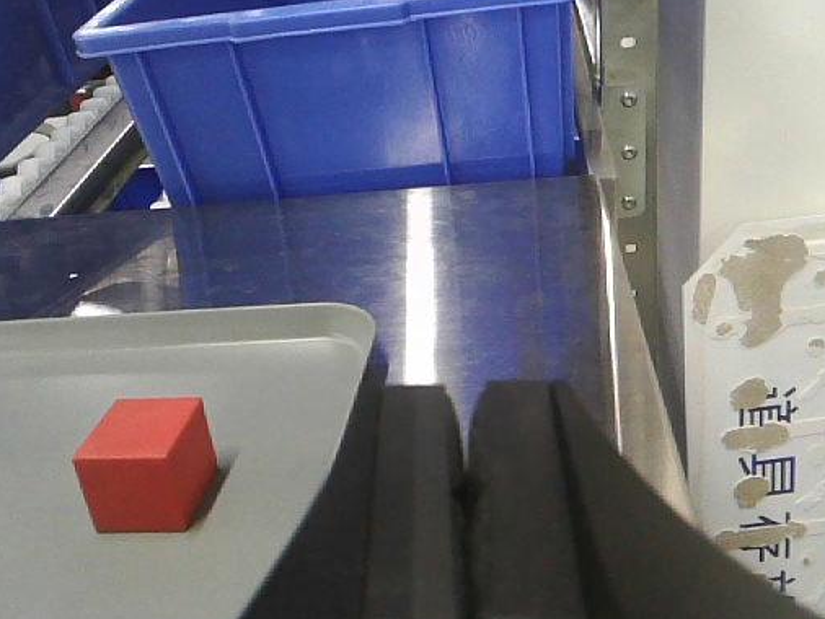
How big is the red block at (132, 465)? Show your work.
True size ≈ 5.4 cm
Edge pixels: (74, 465), (216, 465)
Size in the image = 216 - 74 = 142 px
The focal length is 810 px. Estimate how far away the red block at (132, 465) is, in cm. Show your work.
Depth = focal length * true size / size in the image = 810 * 5.4 / 142 = 30.8 cm
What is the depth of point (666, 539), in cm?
7.6
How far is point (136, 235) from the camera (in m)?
0.59
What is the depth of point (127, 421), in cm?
32.4
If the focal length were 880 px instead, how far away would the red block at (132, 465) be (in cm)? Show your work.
Depth = focal length * true size / size in the image = 880 * 5.4 / 142 = 33.5 cm
